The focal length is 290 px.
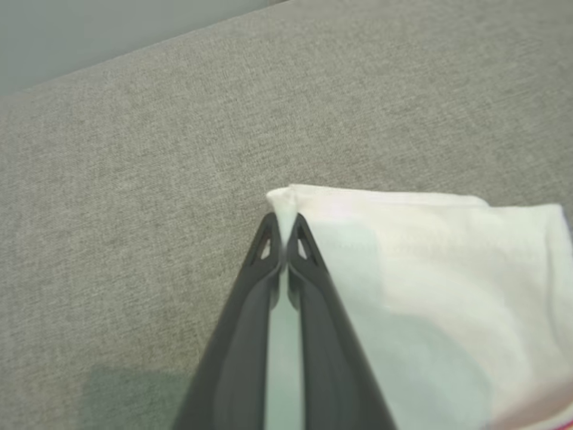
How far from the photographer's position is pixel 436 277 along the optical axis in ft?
0.360

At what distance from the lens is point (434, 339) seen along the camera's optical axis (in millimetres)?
105

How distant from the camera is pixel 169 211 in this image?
0.404 ft

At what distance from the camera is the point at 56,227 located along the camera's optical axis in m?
0.124

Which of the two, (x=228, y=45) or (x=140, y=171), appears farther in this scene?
(x=228, y=45)

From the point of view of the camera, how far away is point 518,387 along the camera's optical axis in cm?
9.9

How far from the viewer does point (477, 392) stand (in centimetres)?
10.0

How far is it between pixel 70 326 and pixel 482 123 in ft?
0.642

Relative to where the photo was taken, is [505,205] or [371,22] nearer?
[505,205]

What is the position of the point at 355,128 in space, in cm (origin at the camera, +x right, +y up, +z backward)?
(3.1, 3.9, -13.1)

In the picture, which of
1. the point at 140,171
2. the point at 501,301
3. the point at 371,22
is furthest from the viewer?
the point at 371,22

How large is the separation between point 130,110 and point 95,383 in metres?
0.122

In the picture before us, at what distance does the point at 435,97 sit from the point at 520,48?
0.056m

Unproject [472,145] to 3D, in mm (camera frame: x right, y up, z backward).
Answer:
(81, 30, -126)

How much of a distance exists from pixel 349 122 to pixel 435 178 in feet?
0.145

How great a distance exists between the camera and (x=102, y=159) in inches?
5.21

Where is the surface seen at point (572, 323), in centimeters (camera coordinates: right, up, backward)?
(10.2, -3.9, -10.2)

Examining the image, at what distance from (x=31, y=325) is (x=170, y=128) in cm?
10.3

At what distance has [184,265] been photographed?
11.7 cm

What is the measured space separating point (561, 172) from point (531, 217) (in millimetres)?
29

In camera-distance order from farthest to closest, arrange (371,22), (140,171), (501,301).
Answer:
(371,22) → (140,171) → (501,301)

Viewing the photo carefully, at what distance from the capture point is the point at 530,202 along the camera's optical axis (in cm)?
11.9

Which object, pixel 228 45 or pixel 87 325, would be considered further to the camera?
pixel 228 45
